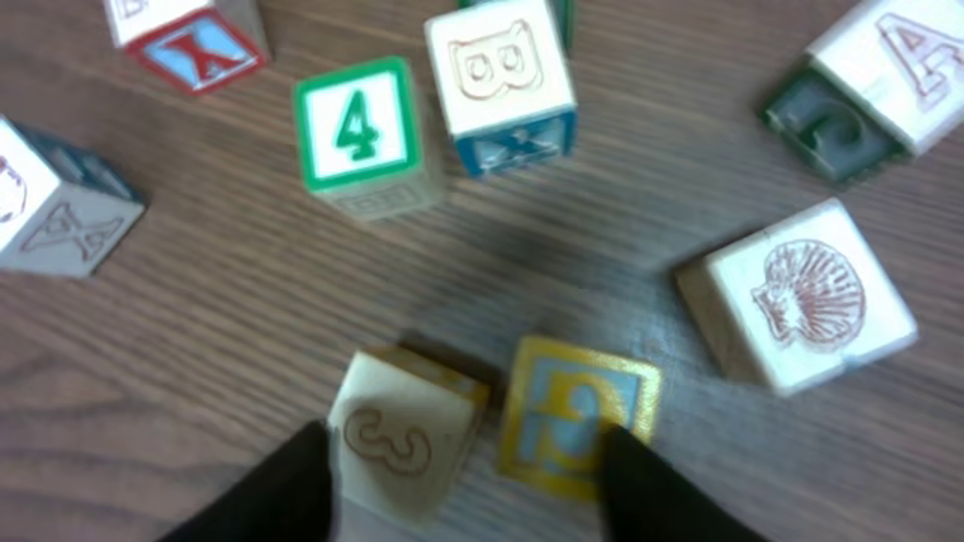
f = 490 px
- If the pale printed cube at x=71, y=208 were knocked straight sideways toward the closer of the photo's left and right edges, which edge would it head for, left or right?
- Left
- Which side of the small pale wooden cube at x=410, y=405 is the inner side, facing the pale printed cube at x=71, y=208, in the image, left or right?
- Left
